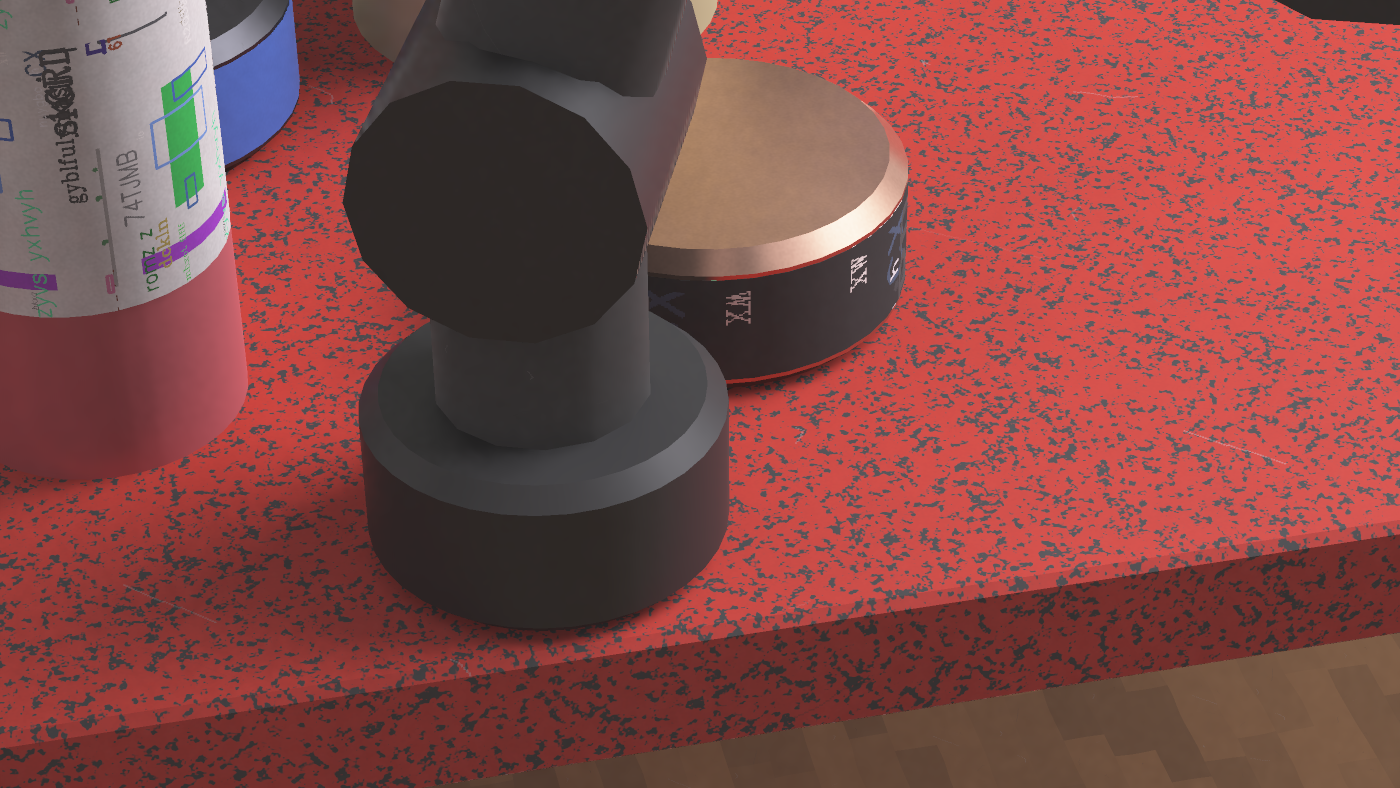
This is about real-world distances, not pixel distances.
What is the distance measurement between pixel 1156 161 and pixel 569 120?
237mm

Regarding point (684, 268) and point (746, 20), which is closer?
point (684, 268)

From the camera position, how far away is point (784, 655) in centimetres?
62.1

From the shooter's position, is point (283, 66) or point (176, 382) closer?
point (176, 382)

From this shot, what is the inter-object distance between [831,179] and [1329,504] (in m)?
0.123

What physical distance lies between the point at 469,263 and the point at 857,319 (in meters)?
0.132

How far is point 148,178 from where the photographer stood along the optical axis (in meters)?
0.619

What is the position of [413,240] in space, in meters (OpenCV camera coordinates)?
(-0.050, -0.027, 0.568)

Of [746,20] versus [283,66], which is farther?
[746,20]

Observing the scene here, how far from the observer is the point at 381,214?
0.566 m

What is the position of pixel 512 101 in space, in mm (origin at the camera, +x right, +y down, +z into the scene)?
(-32, -50, 547)

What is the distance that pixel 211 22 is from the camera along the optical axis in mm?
733

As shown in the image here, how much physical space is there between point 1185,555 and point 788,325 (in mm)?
96

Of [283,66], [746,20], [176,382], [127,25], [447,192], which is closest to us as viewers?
[447,192]

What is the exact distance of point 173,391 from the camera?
64.9 centimetres

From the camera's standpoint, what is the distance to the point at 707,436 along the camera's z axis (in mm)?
609

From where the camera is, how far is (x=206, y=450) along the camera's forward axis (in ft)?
2.168

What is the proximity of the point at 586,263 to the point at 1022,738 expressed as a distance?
54.01 inches

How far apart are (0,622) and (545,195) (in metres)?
0.145

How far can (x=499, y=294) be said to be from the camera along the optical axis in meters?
0.571

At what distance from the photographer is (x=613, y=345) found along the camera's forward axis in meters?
0.595

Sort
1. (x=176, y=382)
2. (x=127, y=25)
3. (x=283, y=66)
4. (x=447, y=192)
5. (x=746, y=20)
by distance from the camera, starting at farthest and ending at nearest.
(x=746, y=20) → (x=283, y=66) → (x=176, y=382) → (x=127, y=25) → (x=447, y=192)

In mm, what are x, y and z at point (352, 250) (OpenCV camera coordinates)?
(-78, -32, 720)
